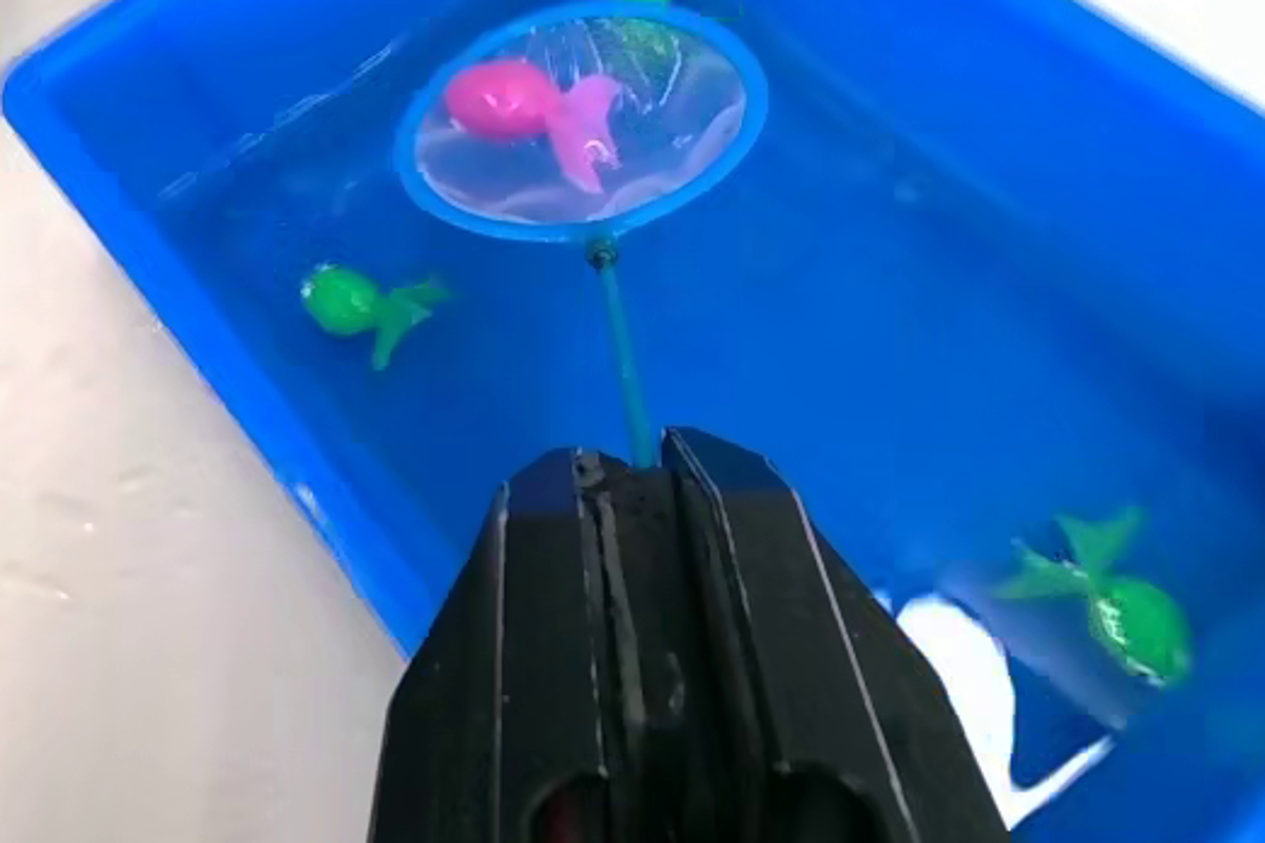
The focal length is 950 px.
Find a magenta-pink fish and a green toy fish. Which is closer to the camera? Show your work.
Magenta-pink fish: at (505, 100), depth ≈ 20.5 cm
Green toy fish: at (345, 301), depth ≈ 24.9 cm
Compare the depths: 20.5 < 24.9
Closer to the camera: magenta-pink fish
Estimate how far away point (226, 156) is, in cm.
27.8
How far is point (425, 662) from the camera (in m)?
0.064
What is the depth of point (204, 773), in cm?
23.2
